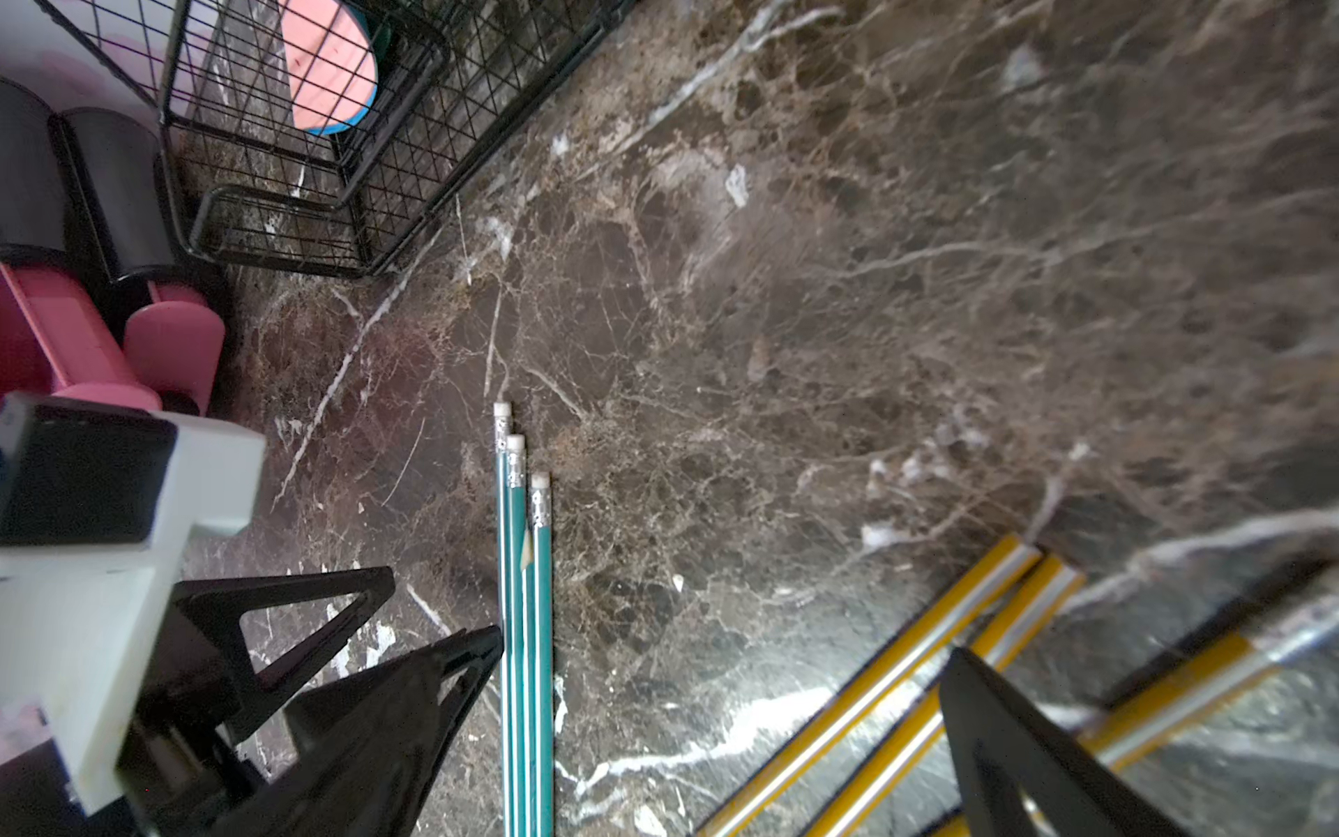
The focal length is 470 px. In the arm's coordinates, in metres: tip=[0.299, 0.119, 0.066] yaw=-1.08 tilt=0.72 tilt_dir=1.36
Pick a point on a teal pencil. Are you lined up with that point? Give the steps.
Teal pencil: pixel (541, 507)
Where the gripper would land if lowered straight down: (784, 597)
Gap right in the image ≈ -0.099 m
Gap up in the image ≈ 0.014 m
Image right, in the arm's axes = (cos(yaw), sin(yaw)) = (cos(-1.08), sin(-1.08)) = (0.471, -0.882)
Image up, in the arm's axes = (-sin(yaw), cos(yaw)) = (0.882, 0.471)
Move = gap right * image right + gap up * image up = -0.099 * (0.471, -0.882) + 0.014 * (0.882, 0.471) = (-0.034, 0.094) m
Target = tip + move = (0.299, 0.119) + (-0.034, 0.094) = (0.265, 0.213) m
Length of the move = sqrt((-0.034)^2 + 0.094^2) = 0.100 m
Lined up (within 0.02 m)? 0.100 >= 0.02, so no
